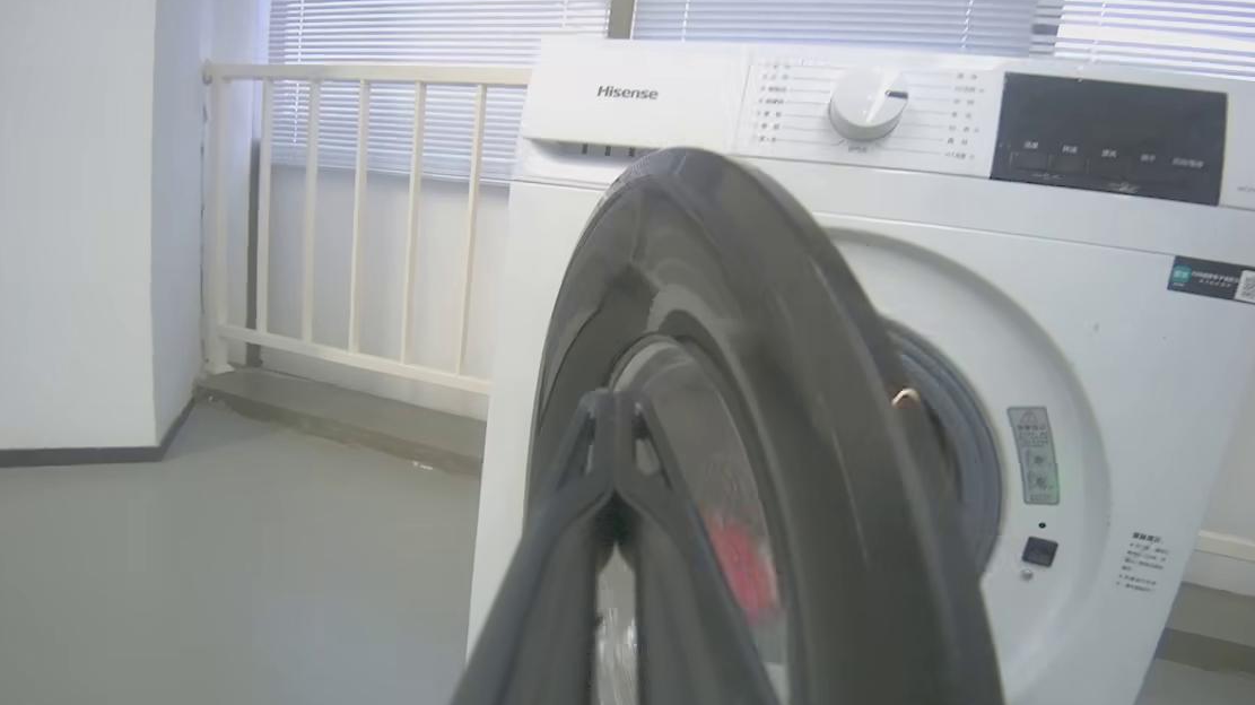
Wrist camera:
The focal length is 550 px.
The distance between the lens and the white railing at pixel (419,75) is 1309 millimetres.
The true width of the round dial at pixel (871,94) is 54 millimetres.
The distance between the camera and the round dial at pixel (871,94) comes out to 396 millimetres.
